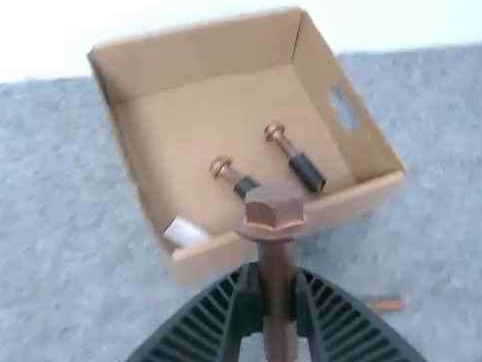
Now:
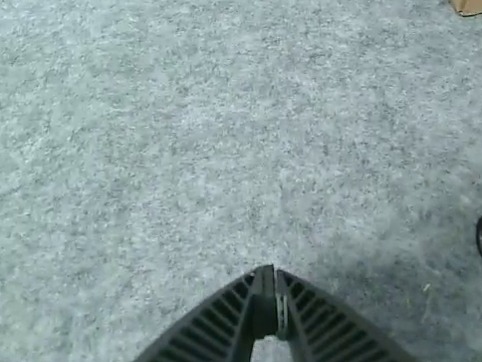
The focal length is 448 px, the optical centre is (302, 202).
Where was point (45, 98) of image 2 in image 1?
out of view
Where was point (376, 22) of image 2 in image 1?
[114, 294]
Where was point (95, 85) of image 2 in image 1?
out of view
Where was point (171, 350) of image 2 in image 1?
on the gripper
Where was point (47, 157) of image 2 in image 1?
out of view
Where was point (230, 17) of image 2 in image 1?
out of view
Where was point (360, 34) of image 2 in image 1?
[100, 307]
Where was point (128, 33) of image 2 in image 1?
out of view
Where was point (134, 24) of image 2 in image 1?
out of view
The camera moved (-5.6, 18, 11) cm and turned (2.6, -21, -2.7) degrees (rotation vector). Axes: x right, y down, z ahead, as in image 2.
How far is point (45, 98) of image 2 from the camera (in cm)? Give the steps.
In image 1: out of view, so can't triangulate
Depth ≈ 24.7 cm
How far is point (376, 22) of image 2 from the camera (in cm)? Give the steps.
In image 1: (114, 294)
Lens distortion: small
Corrected for the turn = (114, 294) rotated by (-2.6, 21, 2.7) degrees = (283, 303)
Shift in y = 303 - 22 = 281 px
Pixels from centre = 303 - 202 = 101 px
Depth = (focal length * move down - pixels from centre * move ahead) / shift = (448 * 18 - 101 * 11) / 281 = (8064 - 1111) / 281 = 6953 / 281 = 24.7 cm
